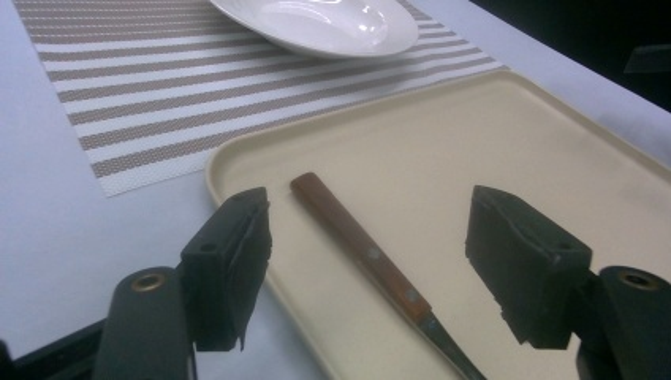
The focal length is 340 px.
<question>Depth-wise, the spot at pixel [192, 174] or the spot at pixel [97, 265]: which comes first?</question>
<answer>The spot at pixel [97, 265].</answer>
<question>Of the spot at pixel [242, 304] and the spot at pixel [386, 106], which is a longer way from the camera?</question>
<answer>The spot at pixel [386, 106].</answer>
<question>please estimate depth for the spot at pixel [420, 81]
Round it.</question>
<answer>34 centimeters.</answer>
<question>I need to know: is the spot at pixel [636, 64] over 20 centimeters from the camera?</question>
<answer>Yes.</answer>
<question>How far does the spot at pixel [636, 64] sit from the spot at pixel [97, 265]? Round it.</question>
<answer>46 centimeters.</answer>
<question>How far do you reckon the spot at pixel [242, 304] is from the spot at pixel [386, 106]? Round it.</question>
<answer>23 centimeters.</answer>
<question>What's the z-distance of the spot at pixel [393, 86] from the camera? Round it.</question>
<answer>32 centimeters.</answer>
